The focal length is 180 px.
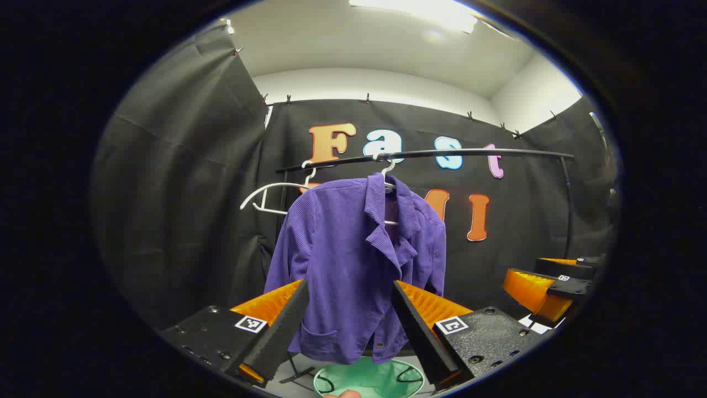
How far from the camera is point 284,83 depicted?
152.8 centimetres

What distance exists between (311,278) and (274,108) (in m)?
1.303

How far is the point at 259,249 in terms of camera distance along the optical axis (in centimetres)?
90.1

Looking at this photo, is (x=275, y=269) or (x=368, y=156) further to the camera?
(x=368, y=156)

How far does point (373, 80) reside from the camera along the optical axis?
1537 mm

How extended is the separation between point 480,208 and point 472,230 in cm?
14.1

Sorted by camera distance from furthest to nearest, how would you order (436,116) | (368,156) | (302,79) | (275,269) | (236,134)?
(302,79), (436,116), (236,134), (368,156), (275,269)

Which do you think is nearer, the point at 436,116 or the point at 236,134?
the point at 236,134

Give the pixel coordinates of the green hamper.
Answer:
(368, 381)

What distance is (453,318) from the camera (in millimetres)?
67

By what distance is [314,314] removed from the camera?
0.297 m

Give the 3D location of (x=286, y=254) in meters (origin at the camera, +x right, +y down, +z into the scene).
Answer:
(-0.133, 0.124, 0.325)

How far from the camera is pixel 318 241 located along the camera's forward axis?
1.170 feet

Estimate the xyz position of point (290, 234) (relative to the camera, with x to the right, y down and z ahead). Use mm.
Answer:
(-126, 78, 337)

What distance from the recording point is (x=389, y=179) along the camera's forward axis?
0.429m

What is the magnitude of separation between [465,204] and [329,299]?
834 mm

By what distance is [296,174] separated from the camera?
895 millimetres

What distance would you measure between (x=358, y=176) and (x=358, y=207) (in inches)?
20.63
